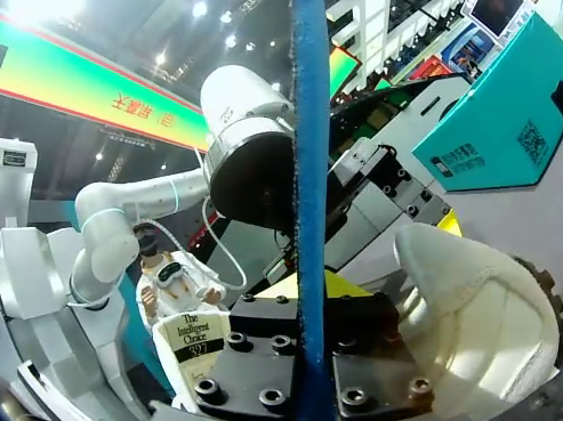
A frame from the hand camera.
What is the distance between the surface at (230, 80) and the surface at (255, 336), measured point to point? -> ~11.3 inches
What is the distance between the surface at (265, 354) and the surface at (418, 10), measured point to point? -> ~362.7 inches
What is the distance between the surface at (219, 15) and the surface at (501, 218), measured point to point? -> ~246.8 inches
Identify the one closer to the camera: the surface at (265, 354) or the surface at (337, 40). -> The surface at (265, 354)
